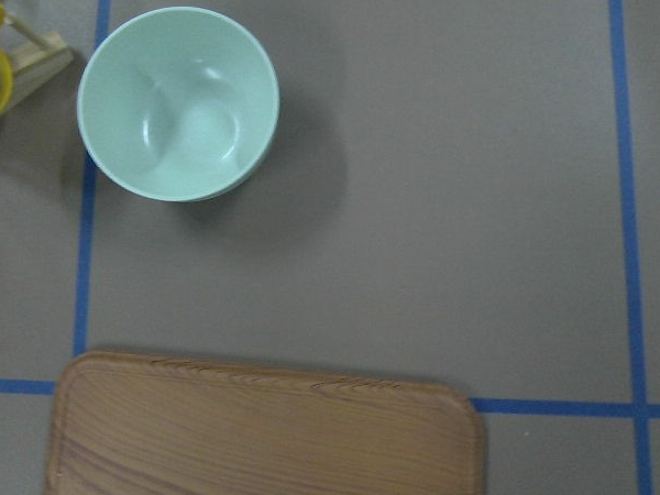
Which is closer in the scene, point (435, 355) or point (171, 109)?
point (435, 355)

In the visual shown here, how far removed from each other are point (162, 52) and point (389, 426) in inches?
12.10

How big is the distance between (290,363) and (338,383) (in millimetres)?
39

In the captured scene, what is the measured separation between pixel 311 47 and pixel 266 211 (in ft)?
0.439

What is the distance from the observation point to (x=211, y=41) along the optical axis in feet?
1.187

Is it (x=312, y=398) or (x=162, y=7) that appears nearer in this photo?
(x=312, y=398)

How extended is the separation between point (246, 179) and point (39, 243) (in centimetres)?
16.7

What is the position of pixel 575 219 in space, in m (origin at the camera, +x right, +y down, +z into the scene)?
(0.178, -0.020, 0.370)

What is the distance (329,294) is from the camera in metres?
0.374

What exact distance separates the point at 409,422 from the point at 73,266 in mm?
273

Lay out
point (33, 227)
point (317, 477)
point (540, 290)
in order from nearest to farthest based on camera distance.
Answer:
1. point (317, 477)
2. point (540, 290)
3. point (33, 227)

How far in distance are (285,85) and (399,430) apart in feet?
0.877

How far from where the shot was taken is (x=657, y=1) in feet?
1.273

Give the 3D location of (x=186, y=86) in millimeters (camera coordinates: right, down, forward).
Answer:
(-108, -121, 385)

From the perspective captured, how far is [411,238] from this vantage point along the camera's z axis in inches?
14.79

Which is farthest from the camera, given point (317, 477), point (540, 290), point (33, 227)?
point (33, 227)

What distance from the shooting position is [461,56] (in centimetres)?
39.1

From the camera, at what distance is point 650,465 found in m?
0.346

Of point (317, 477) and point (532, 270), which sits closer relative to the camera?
point (317, 477)

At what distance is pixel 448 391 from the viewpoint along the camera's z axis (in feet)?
1.153

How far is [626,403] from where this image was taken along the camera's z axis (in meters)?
0.352

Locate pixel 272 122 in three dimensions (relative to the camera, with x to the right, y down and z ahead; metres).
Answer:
(-0.038, -0.081, 0.334)

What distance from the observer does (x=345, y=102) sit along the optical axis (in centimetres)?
39.2
